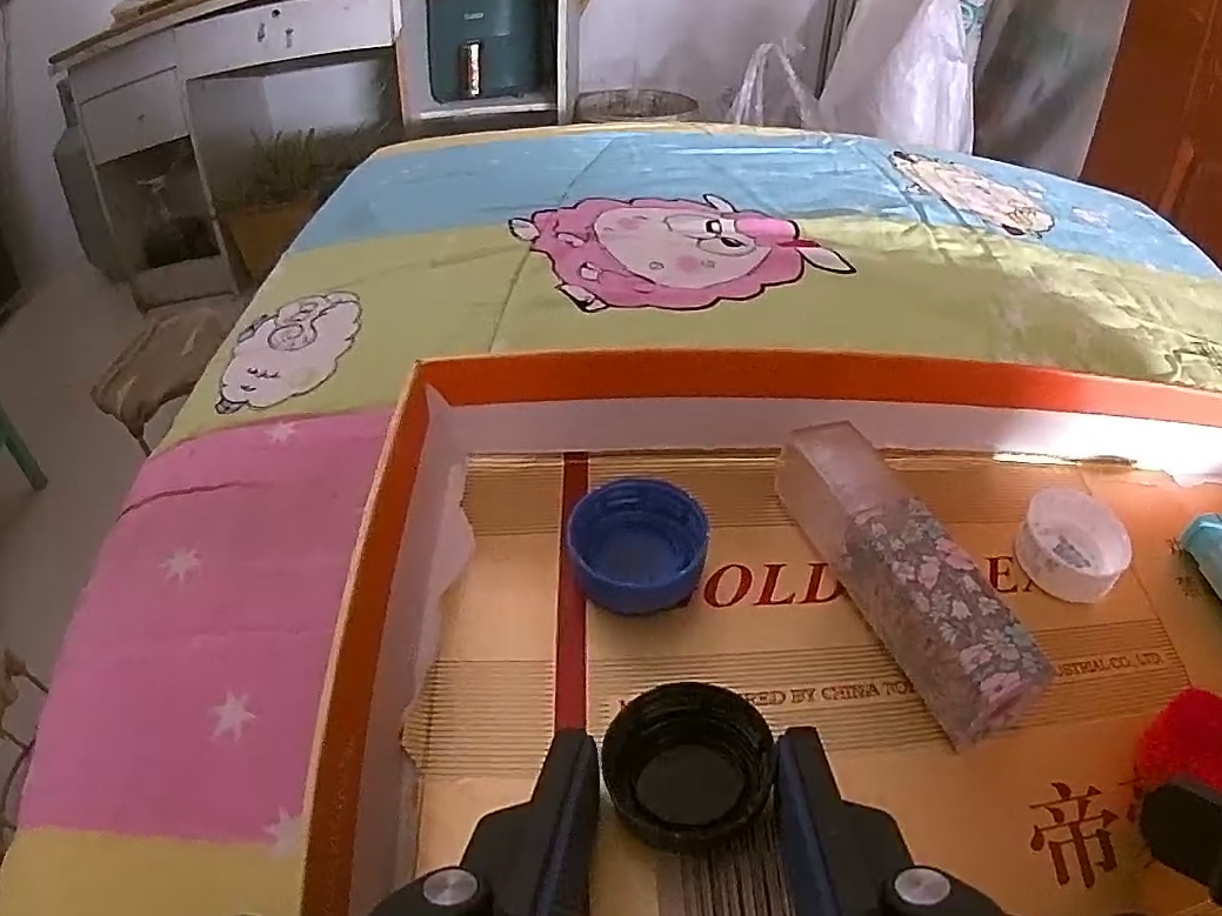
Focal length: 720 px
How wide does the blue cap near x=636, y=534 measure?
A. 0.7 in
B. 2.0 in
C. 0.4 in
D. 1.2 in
D
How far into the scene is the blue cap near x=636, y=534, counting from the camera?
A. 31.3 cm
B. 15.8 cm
B
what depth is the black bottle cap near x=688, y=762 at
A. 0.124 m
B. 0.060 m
A
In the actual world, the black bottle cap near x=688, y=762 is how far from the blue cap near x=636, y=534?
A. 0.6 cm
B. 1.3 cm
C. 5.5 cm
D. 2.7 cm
C
